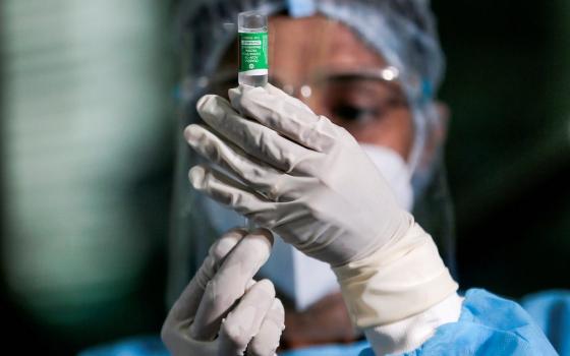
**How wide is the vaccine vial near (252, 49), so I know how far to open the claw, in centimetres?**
~1.8 centimetres.

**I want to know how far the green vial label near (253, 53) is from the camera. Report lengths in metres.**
~0.686 metres.

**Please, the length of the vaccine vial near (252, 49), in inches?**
~1.9 inches.

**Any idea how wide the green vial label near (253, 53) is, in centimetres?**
~1.8 centimetres.

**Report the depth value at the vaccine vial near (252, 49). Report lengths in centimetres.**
~68.5 centimetres.

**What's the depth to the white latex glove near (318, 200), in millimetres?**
~682 millimetres.

